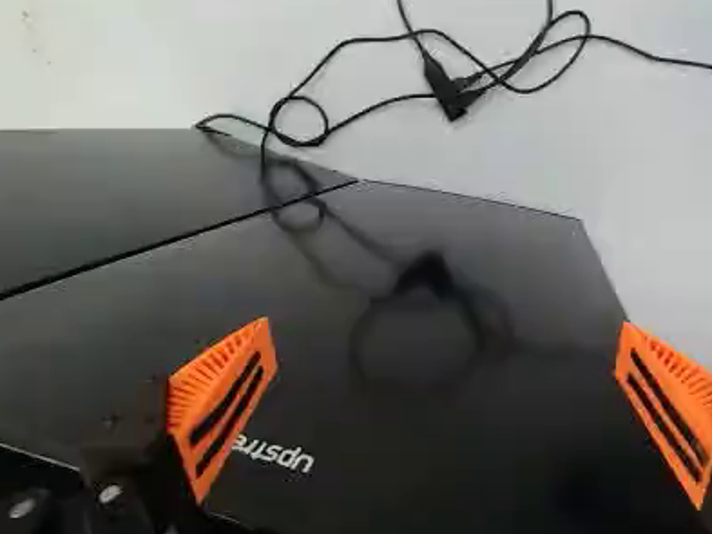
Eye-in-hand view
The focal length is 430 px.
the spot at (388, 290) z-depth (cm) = 39.6
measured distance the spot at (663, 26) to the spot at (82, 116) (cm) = 132.2
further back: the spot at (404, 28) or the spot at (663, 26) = spot at (404, 28)
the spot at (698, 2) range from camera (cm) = 62.4
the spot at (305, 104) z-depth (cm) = 96.1
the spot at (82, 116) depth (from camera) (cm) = 119.3
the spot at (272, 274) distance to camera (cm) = 41.3
